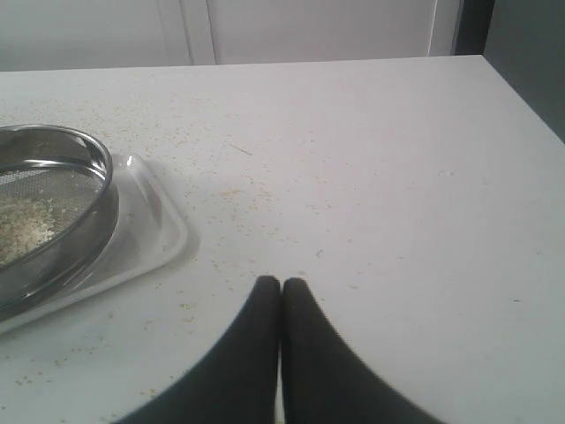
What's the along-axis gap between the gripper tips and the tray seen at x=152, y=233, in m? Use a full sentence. Ignoring sideways offset, the tray seen at x=152, y=233 is ahead of the fingertips along the gripper's pointing direction by 0.243m.
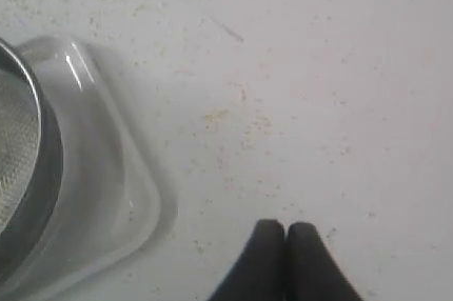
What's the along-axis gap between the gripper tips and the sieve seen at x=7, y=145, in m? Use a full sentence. Ignoring sideways offset, the sieve seen at x=7, y=145 is ahead of the fingertips along the gripper's pointing direction by 0.226m.
